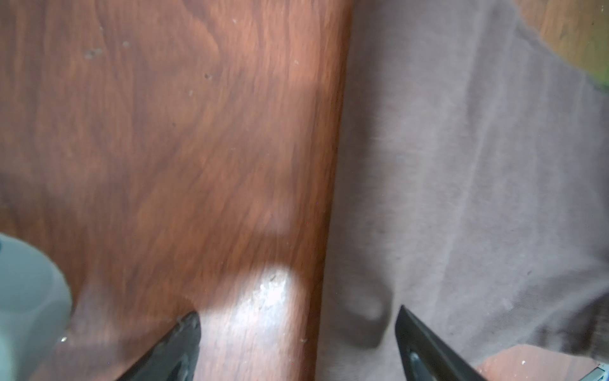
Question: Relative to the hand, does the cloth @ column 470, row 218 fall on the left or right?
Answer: Right

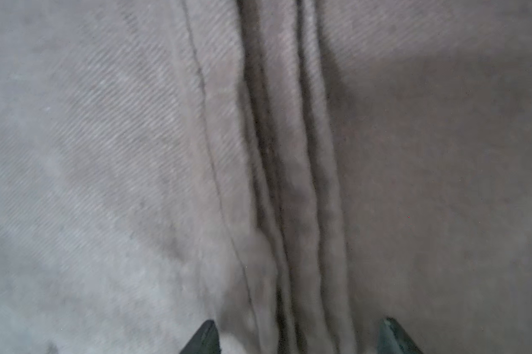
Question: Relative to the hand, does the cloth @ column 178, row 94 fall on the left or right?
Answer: Left

